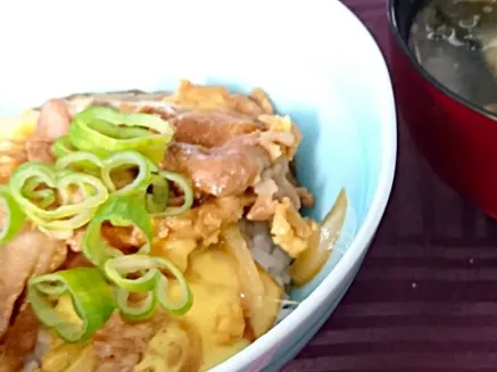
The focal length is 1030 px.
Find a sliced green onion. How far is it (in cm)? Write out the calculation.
Position in the image: (121, 132)
Endpoints: (71, 126), (172, 139)
Apparent size = √((172 - 71)² + (139 - 126)²) = 102 px
Real size ≈ 2.9 cm
Distance from the camera = focal length × real size / apparent size = 1030 × 2.9 / 102 = 29.3 cm
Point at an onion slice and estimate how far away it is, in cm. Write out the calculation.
Position in the image: (320, 244)
Endpoints: (297, 284), (346, 191)
Apparent size = √((346 - 297)² + (284 - 191)²) = 105 px
Real size ≈ 3.1 cm
Distance from the camera = focal length × real size / apparent size = 1030 × 3.1 / 105 = 30.4 cm
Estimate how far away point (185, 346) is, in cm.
27.3
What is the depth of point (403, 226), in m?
0.328
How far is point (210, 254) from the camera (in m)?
0.293
